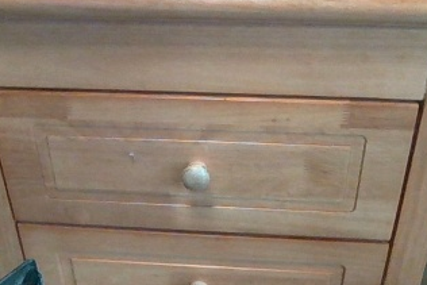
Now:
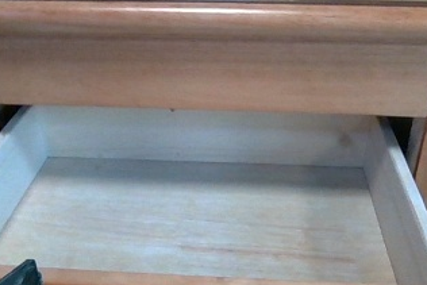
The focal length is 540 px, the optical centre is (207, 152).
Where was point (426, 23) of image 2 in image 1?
[421, 7]
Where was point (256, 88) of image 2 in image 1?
[258, 71]
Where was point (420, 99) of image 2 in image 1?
[417, 82]
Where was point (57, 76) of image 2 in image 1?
[67, 59]
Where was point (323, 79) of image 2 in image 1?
[323, 62]
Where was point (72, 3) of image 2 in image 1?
out of view
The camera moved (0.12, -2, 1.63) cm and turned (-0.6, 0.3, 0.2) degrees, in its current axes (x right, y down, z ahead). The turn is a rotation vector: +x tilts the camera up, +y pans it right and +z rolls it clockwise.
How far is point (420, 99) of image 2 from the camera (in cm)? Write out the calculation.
In image 1: (417, 82)
Lens distortion: small
Corrected for the turn = (417, 82) rotated by (0.6, -0.3, -0.2) degrees = (414, 76)
Shift in y = 76 - 99 = -23 px
Pixels from centre = 76 - 152 = -76 px
Depth = (focal length · move down - pixels from centre · move ahead) / shift = (540 · (-2) - (-76) · 1.63) / (-23) = (-1080 - (-123.88)) / (-23) = -956.12 / (-23) = 41.6 cm
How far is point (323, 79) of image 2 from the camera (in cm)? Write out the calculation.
In image 1: (323, 62)
Lens distortion: small
Corrected for the turn = (323, 62) rotated by (0.6, -0.3, -0.2) degrees = (320, 56)
Shift in y = 56 - 79 = -23 px
Pixels from centre = 56 - 152 = -96 px
Depth = (focal length · move down - pixels from centre · move ahead) / shift = (540 · (-2) - (-96) · 1.63) / (-23) = (-1080 - (-156.48)) / (-23) = -923.52 / (-23) = 40.2 cm
